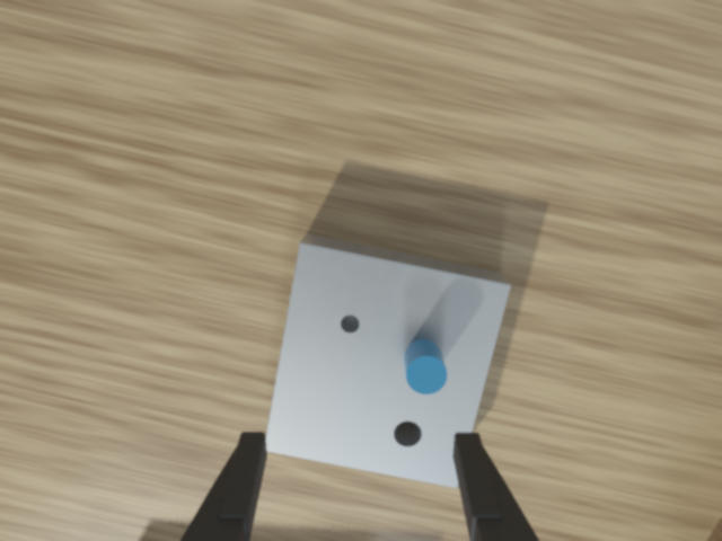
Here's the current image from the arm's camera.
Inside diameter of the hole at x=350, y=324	7 mm
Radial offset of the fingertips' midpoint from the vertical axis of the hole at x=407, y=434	38 mm
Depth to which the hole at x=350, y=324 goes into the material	8 mm
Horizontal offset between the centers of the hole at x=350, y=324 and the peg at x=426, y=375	29 mm
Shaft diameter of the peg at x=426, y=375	14 mm
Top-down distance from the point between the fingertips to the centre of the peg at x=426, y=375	21 mm
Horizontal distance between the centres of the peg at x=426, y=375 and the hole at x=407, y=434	30 mm
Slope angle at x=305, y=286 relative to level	0 degrees
